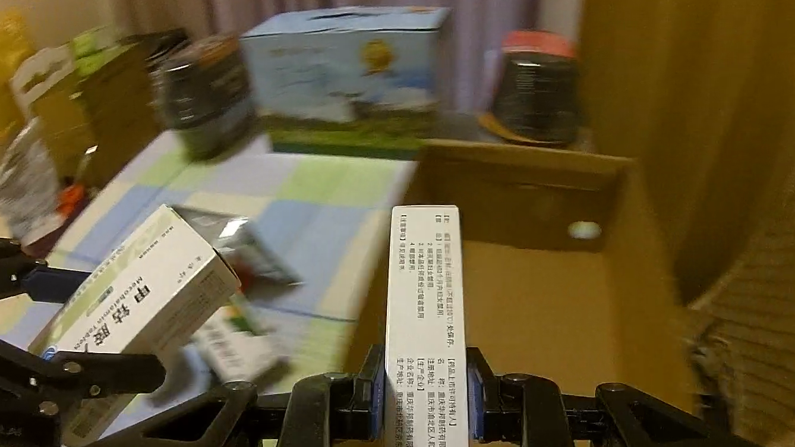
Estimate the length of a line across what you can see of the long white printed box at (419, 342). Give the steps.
Real span ≈ 2.4 cm
Edge pixels: (385, 342), (464, 342)
Span in the image = 464 - 385 = 79 px
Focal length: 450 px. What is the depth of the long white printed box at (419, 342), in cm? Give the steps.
Distance = focal length * real span / span in the image = 450 * 2.4 / 79 = 13.7 cm
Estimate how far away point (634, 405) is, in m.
0.080
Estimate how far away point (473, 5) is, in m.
1.330
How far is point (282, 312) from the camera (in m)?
0.453
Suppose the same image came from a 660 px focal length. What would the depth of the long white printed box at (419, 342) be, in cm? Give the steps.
Distance = focal length * real span / span in the image = 660 * 2.4 / 79 = 20.1 cm
